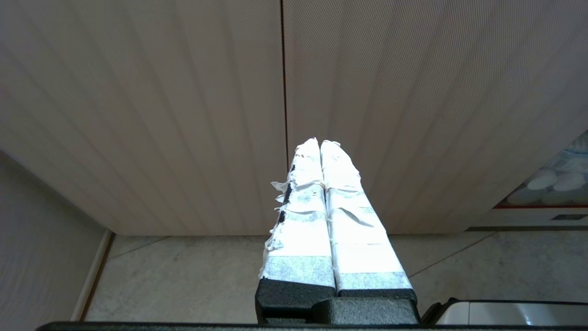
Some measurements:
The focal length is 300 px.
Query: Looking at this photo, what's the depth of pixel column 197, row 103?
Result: 0.366 metres.
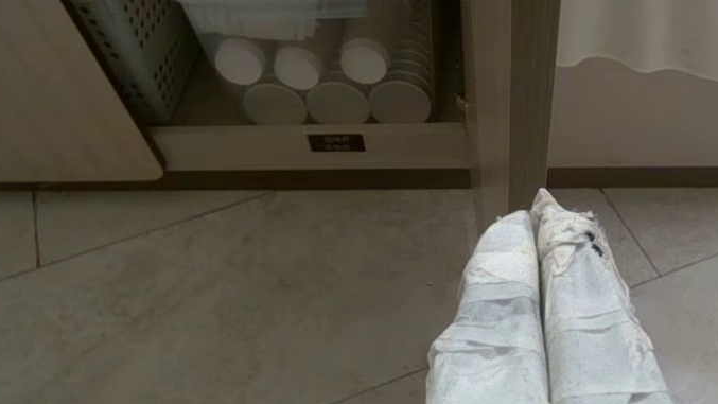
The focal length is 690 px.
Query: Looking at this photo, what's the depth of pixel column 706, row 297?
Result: 0.786 metres.
